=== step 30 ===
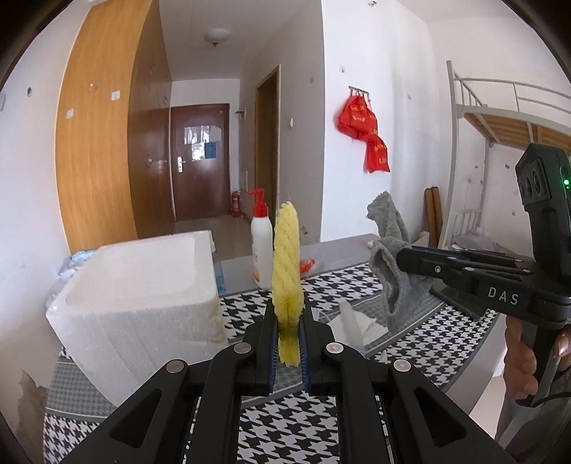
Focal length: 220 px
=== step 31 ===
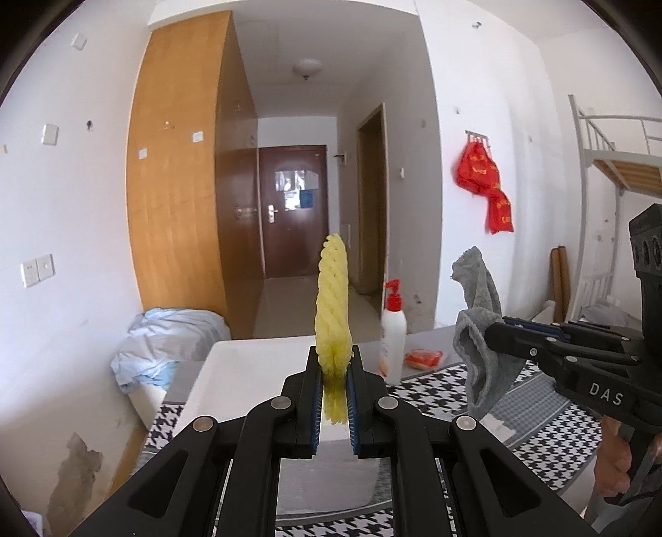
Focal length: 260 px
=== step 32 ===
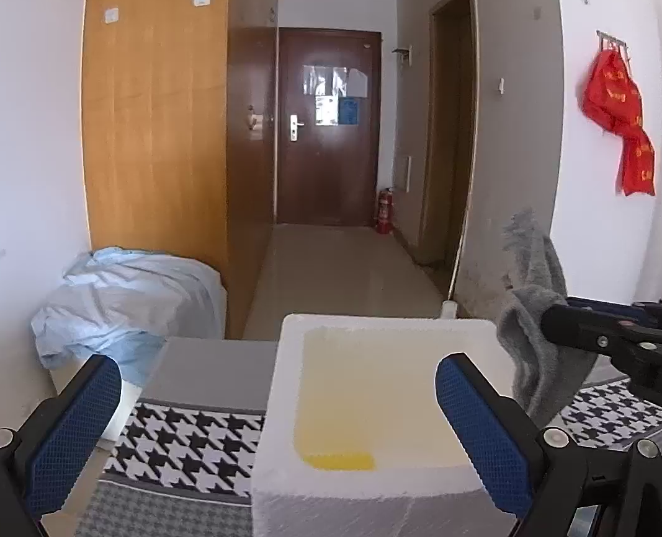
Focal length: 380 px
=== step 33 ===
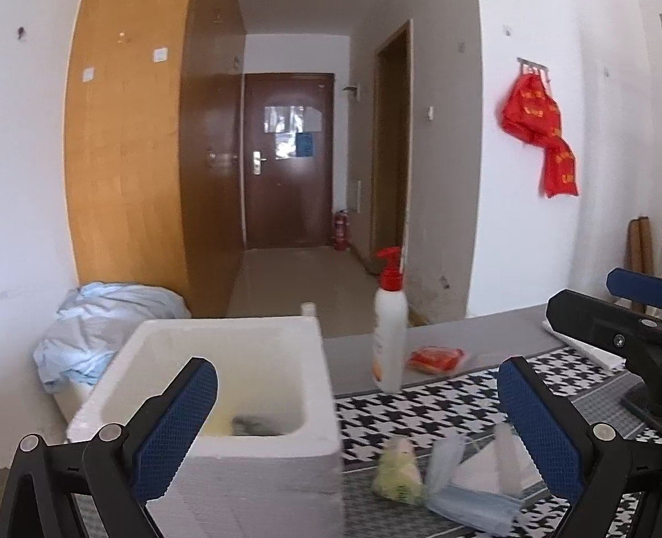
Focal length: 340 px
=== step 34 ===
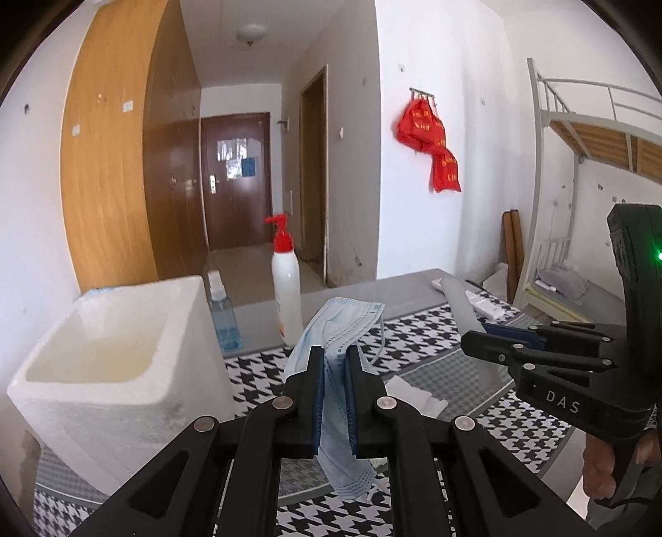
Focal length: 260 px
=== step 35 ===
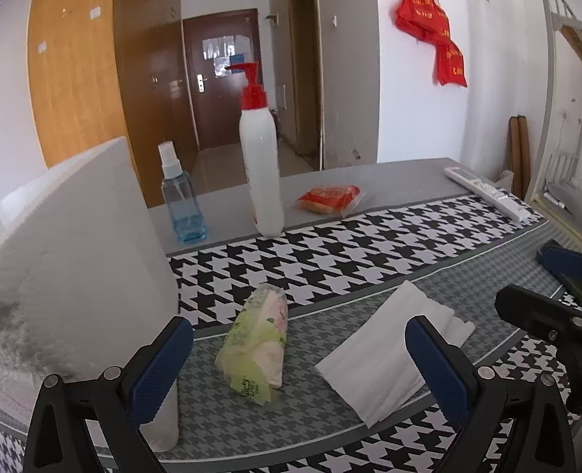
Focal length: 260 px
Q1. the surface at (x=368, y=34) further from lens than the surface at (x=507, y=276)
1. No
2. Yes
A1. 2. Yes

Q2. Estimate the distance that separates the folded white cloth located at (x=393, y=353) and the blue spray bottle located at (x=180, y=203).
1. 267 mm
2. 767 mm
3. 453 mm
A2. 1. 267 mm

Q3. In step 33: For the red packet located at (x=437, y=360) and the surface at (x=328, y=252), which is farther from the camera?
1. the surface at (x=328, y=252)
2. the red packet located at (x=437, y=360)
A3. 1. the surface at (x=328, y=252)

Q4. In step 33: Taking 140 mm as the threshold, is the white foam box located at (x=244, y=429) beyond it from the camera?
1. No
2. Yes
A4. 2. Yes

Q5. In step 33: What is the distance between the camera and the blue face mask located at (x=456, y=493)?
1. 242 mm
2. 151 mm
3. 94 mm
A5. 1. 242 mm

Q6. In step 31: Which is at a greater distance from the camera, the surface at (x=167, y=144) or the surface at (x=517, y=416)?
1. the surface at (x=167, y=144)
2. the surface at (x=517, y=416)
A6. 1. the surface at (x=167, y=144)

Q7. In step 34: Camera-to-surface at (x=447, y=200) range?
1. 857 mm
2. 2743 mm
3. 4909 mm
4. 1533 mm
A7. 4. 1533 mm

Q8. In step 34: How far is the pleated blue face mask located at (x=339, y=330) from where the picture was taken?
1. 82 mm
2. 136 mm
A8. 2. 136 mm

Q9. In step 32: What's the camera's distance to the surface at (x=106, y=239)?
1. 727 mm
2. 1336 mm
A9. 2. 1336 mm

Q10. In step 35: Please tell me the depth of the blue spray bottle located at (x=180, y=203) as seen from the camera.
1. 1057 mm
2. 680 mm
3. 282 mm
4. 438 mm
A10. 3. 282 mm

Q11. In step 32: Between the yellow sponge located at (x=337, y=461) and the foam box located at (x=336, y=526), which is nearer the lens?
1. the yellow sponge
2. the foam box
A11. 2. the foam box

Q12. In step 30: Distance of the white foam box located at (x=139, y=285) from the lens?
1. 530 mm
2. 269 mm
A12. 2. 269 mm

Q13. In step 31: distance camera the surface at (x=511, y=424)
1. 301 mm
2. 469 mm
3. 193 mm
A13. 1. 301 mm

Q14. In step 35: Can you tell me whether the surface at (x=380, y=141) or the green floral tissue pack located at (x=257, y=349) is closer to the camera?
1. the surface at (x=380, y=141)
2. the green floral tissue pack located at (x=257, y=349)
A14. 2. the green floral tissue pack located at (x=257, y=349)

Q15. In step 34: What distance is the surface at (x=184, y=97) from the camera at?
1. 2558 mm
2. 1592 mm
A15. 2. 1592 mm

